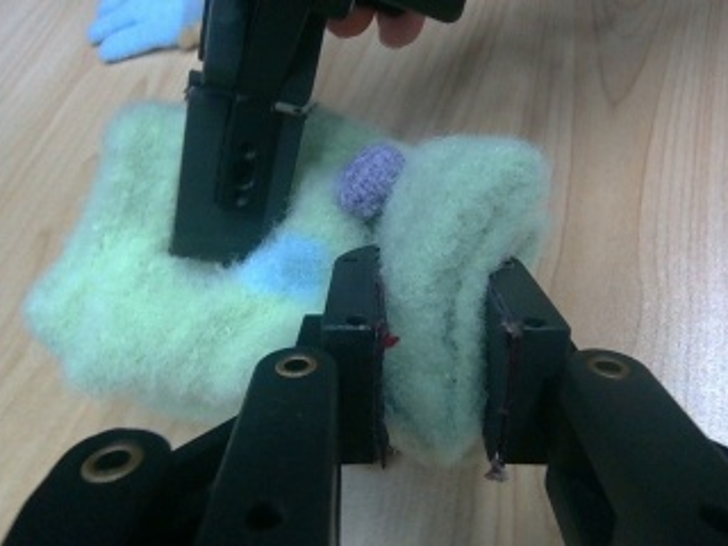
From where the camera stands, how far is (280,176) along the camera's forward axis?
11.1cm

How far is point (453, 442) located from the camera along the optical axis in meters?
0.08

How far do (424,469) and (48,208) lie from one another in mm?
209

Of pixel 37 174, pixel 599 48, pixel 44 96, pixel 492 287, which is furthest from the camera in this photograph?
pixel 44 96

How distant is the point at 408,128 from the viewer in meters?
0.18

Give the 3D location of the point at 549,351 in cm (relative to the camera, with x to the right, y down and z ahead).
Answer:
(2.8, 1.2, 7.2)

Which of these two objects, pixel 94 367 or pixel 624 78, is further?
pixel 624 78

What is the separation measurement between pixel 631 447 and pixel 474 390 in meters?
0.03

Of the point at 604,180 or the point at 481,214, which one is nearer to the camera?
the point at 481,214

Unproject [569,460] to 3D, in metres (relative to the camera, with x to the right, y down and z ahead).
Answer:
(0.029, 0.027, 0.069)

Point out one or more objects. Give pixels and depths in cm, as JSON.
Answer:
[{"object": "purple bobble", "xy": [371, 180], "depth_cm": 9.8}]

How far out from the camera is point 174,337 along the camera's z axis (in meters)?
0.11

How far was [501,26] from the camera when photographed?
0.19m

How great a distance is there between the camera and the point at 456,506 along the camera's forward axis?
118 mm

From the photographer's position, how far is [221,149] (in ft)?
0.35

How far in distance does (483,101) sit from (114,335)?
0.457ft

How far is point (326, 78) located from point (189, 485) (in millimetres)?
183

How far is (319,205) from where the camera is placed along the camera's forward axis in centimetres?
10.3
